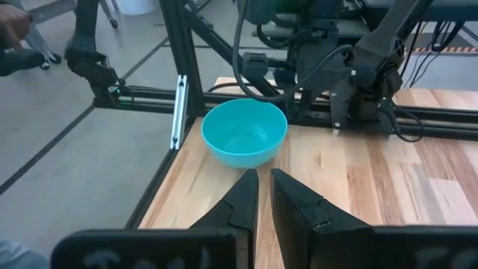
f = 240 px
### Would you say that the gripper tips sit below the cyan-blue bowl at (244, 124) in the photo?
Yes.

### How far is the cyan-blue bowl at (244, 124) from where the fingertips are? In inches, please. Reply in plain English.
About 14.8 inches from the cyan-blue bowl.

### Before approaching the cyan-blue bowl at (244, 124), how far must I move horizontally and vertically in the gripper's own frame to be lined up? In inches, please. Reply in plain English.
Move 0.1 inches to the left and 3.7 inches down.

